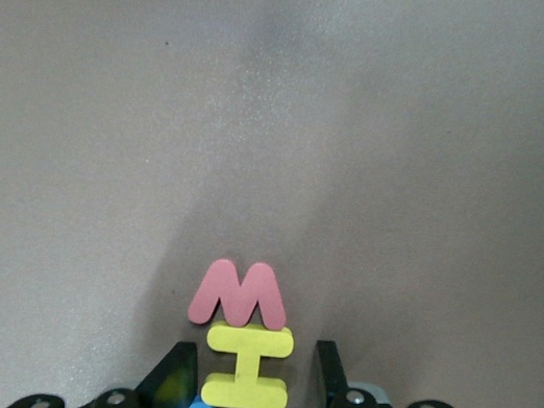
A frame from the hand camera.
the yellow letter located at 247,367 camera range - 0.145 m
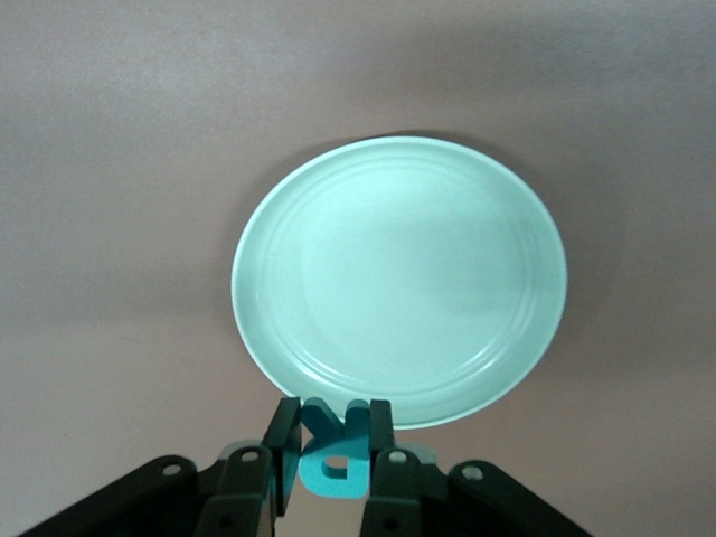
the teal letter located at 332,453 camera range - 0.150 m
